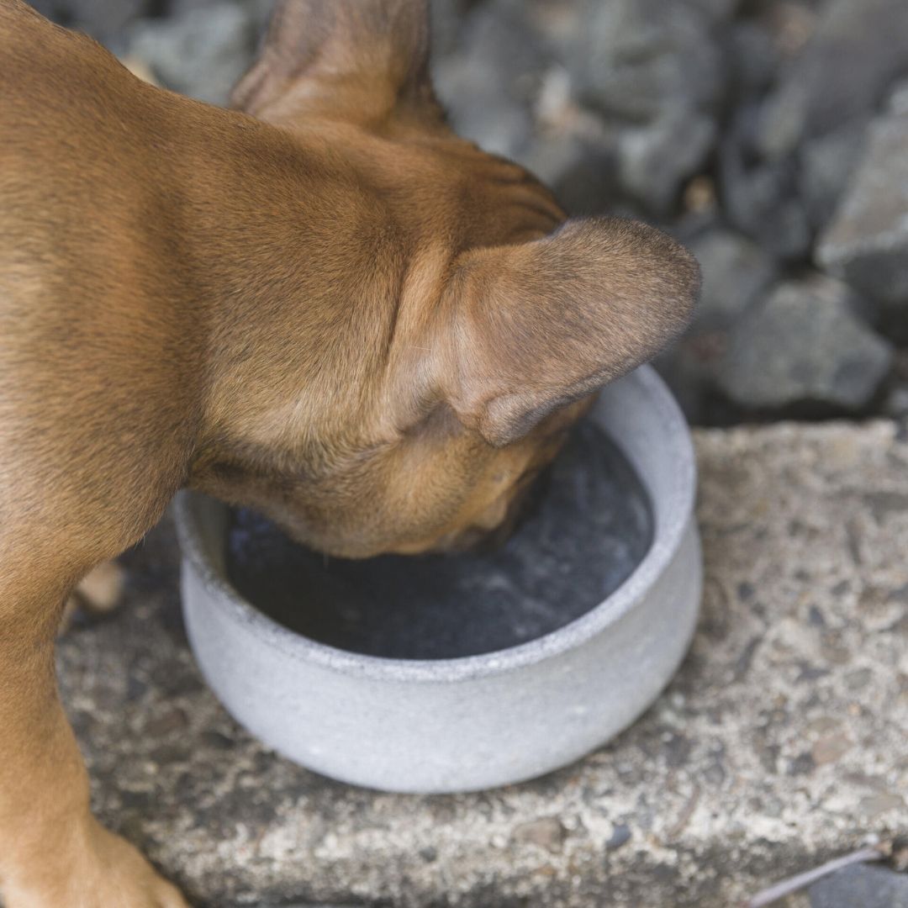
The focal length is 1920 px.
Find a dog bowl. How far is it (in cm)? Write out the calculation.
Pixel: (463, 690)
Endpoints: (230, 712), (699, 581)
Apparent size = √((699 - 230)² + (712 - 581)²) = 487 px
Physical size ≈ 14.2 cm
Distance from the camera = focal length × physical size / apparent size = 1920 × 14.2 / 487 = 56.0 cm
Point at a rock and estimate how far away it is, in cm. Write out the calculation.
Pixel: (804, 351)
Endpoints: (722, 361), (887, 343)
Apparent size = √((887 - 722)² + (361 - 343)²) = 166 px
Physical size ≈ 6.5 cm
Distance from the camera = focal length × physical size / apparent size = 1920 × 6.5 / 166 = 75.2 cm
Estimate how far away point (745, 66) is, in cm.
88.6
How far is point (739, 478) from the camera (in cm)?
66.9
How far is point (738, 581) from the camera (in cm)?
63.9
